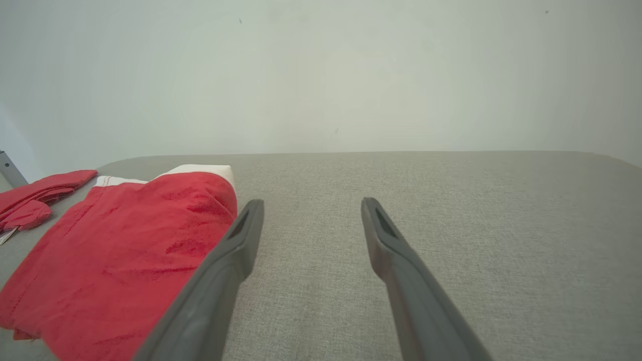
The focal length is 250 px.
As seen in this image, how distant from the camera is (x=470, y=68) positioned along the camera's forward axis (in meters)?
0.48

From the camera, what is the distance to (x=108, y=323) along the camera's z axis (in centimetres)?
15.2

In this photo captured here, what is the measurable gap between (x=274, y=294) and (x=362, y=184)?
0.601ft

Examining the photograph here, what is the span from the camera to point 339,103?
556 mm

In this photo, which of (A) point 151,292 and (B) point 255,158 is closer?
(A) point 151,292

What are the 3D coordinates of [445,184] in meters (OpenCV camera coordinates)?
(0.155, -0.017, 0.305)

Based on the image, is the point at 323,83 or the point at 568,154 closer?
the point at 568,154

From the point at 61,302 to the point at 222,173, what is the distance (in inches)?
5.92

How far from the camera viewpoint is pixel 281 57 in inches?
20.97

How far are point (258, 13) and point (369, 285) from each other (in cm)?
57.2

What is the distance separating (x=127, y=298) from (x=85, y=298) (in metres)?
0.03

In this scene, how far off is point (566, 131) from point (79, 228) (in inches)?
31.24

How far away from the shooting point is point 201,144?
2.222 feet

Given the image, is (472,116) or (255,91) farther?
(255,91)

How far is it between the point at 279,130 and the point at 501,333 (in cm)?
57.4

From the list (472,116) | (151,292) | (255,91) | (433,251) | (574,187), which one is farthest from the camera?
(255,91)

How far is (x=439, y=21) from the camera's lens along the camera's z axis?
45.0 centimetres

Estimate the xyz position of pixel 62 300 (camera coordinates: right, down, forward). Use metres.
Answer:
(-0.178, 0.071, 0.157)

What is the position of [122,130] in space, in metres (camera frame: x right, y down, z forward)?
(-0.590, -0.201, 0.706)

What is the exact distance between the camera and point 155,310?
161 millimetres

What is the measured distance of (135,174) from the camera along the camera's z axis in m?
0.46

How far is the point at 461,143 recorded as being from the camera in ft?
1.79

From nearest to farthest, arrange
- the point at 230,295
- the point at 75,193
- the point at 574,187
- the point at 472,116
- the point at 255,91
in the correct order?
the point at 230,295, the point at 574,187, the point at 75,193, the point at 472,116, the point at 255,91
